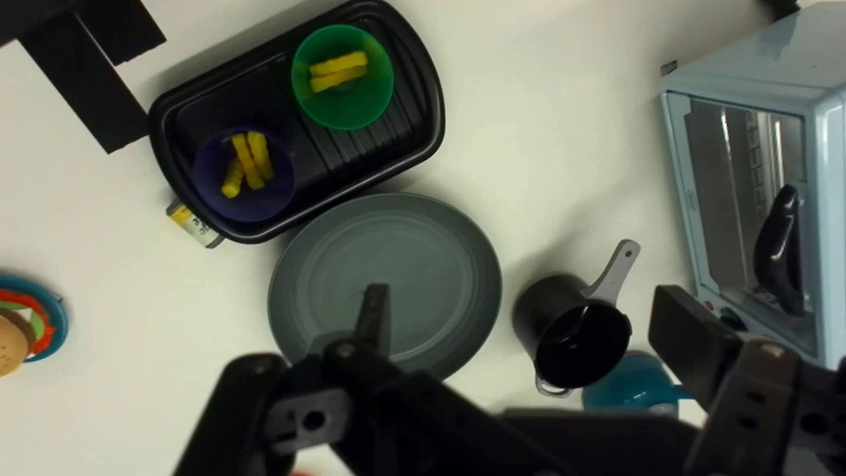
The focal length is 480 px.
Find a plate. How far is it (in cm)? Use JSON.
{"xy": [398, 240], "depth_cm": 52.0}
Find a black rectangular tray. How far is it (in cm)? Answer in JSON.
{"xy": [236, 96], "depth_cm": 43.5}
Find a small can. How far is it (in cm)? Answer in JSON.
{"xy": [209, 238], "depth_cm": 45.7}
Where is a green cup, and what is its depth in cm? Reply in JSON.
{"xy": [351, 104], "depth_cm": 42.2}
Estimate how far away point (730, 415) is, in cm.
8.7
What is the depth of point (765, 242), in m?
0.41
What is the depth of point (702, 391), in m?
0.13
